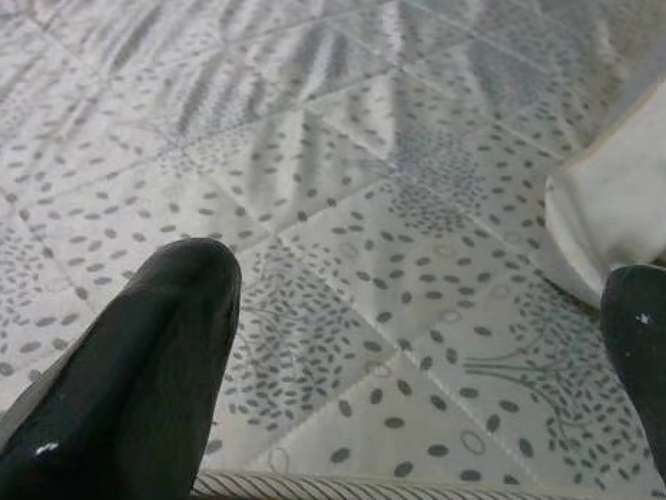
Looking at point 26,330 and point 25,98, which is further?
point 25,98

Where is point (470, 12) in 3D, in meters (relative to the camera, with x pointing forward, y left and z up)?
(0.547, -0.133, 0.229)

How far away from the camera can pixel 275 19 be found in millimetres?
513

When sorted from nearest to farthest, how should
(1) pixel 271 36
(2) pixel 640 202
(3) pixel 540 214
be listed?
(2) pixel 640 202 → (3) pixel 540 214 → (1) pixel 271 36

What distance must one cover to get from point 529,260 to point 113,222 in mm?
233

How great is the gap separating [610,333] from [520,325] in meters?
0.202

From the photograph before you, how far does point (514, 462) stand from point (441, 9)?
1.448 feet

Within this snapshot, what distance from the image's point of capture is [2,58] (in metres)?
0.453

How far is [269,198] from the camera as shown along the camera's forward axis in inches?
13.89

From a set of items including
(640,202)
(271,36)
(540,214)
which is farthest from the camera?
(271,36)

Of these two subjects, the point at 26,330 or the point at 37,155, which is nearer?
the point at 26,330

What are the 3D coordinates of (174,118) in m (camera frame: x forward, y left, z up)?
(0.407, 0.107, 0.090)

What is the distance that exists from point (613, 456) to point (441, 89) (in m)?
0.297

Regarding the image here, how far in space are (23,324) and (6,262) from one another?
0.045m

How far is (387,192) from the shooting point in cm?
36.0

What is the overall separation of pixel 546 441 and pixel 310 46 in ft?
1.190

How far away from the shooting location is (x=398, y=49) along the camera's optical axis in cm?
48.7

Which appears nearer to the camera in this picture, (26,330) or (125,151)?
(26,330)

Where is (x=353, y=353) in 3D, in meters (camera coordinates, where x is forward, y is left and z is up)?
(0.279, -0.010, -0.049)

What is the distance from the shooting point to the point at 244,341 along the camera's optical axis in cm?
28.2

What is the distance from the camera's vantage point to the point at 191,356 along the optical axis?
8.1 cm

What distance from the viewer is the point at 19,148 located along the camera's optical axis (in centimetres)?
38.0

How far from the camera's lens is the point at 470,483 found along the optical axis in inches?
9.37
